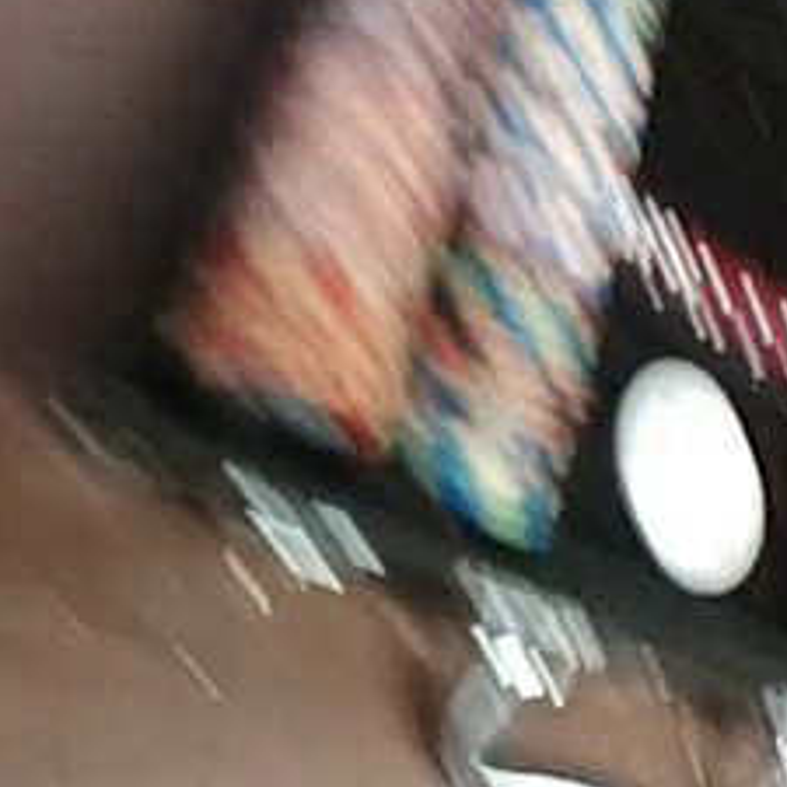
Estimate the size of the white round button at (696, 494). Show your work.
Actual size ≈ 6.1 cm
Edges: (653, 364), (728, 589)
Apparent size = √((728 - 653)² + (589 - 364)²) = 237 px
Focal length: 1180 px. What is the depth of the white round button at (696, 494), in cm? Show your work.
Distance = focal length · actual size / apparent size = 1180 · 6.1 / 237 = 30.4 cm
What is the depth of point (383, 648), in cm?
25.1
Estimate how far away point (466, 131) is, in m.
0.239
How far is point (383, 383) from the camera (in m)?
0.214
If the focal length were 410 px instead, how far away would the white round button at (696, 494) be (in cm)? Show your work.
Distance = focal length · actual size / apparent size = 410 · 6.1 / 237 = 10.6 cm
